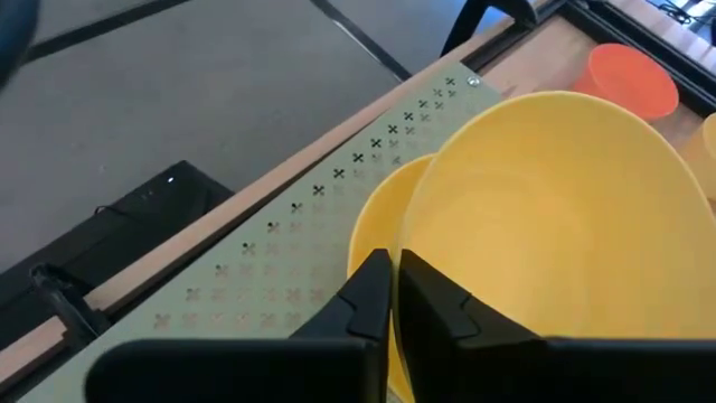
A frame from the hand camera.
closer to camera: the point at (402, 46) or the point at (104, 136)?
the point at (104, 136)

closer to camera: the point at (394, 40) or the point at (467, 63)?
the point at (467, 63)

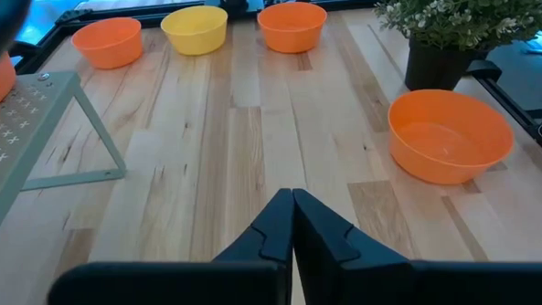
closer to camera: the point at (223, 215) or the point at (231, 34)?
the point at (223, 215)

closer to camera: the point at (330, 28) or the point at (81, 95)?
the point at (81, 95)

